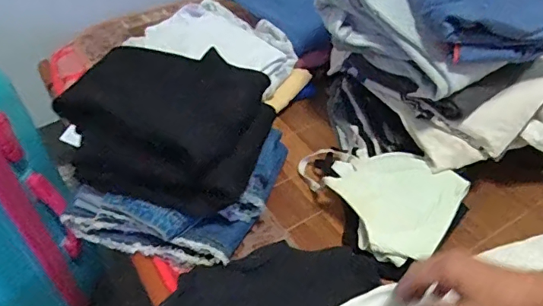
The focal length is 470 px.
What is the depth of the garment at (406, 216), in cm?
62.7
